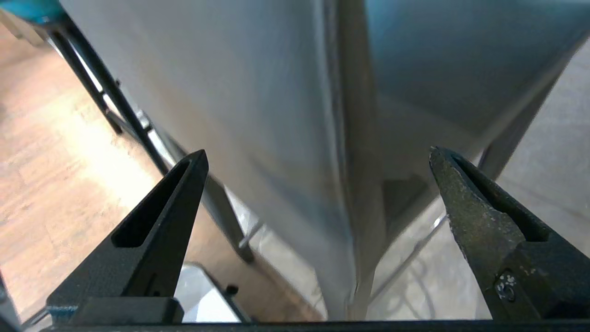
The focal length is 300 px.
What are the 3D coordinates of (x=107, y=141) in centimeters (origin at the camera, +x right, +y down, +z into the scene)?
(-77.8, -10.9, 120.9)

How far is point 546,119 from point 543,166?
7.74 inches

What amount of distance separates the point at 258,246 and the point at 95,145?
2.872ft

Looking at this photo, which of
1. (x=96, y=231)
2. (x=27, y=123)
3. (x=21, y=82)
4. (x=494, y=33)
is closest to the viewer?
(x=494, y=33)

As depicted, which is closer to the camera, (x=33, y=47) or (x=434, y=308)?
(x=434, y=308)

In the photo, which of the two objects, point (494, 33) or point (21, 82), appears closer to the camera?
point (494, 33)

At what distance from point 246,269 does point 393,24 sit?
2.163 ft

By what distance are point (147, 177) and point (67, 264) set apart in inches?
13.52

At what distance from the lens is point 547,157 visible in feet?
2.678

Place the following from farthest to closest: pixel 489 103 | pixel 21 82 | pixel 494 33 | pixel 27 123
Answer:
pixel 21 82, pixel 27 123, pixel 494 33, pixel 489 103

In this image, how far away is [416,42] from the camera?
0.324 meters

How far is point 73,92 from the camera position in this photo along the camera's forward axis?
1.506 m

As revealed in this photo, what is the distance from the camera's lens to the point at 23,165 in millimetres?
1206

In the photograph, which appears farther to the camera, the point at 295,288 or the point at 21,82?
the point at 21,82

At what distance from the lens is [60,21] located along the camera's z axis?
2.123ft

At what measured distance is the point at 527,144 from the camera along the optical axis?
85.8cm

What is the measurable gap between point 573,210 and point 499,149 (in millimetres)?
434

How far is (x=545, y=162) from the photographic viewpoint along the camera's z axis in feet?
2.654

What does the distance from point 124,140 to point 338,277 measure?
1.228m

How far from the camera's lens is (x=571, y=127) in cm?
86.2

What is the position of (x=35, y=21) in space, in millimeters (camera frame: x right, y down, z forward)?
(-569, -320, 640)

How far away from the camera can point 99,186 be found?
3.471ft

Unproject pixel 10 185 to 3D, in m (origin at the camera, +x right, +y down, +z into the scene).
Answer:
(-1.113, 0.069, 1.142)
